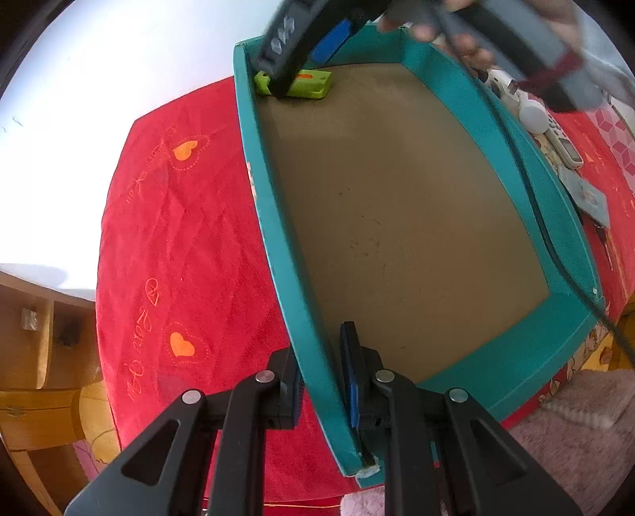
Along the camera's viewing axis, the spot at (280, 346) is 13.2 centimetres out.
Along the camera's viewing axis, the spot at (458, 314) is 13.1 centimetres out.
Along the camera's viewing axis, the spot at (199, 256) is 14.8 centimetres out.
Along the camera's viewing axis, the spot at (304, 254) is 14.3 centimetres out.
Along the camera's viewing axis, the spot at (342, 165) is 15.9 centimetres out.
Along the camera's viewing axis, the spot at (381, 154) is 16.1 centimetres out.
